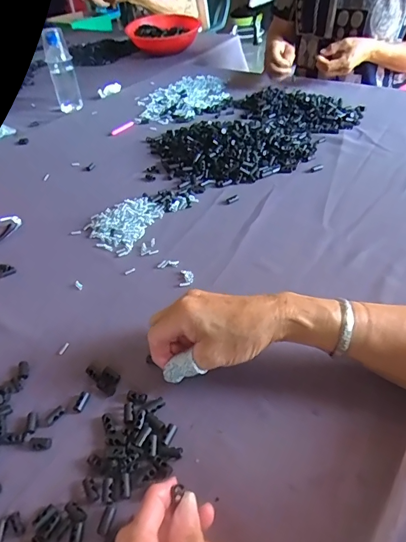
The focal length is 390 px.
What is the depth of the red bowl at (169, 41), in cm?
127.7
